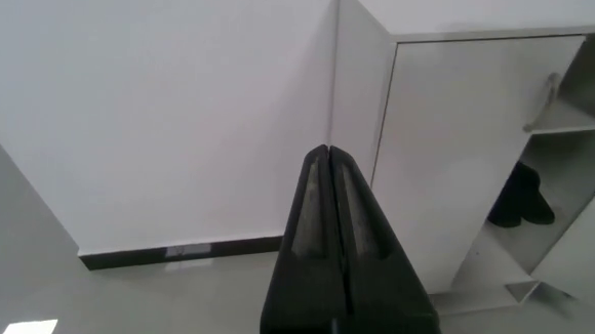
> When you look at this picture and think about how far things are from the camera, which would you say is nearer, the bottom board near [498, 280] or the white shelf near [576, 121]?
the white shelf
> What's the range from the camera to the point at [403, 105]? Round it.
37 centimeters
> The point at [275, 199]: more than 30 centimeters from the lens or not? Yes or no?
yes
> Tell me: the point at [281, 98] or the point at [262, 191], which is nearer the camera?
the point at [281, 98]
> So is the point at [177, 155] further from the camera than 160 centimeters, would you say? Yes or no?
no
